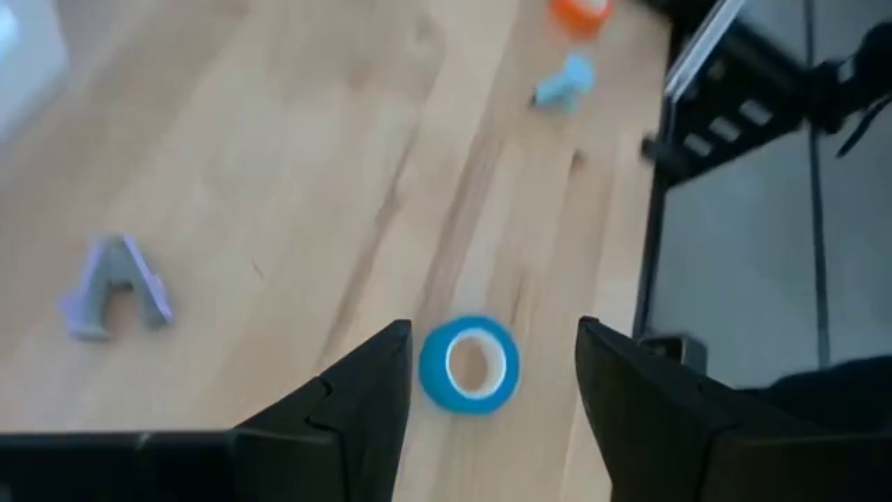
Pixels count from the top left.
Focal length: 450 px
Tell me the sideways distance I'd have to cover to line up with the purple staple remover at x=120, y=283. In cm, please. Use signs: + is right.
-18.0

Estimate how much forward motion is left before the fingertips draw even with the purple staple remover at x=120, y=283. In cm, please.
11.5

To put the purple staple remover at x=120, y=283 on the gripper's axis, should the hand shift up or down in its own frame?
down

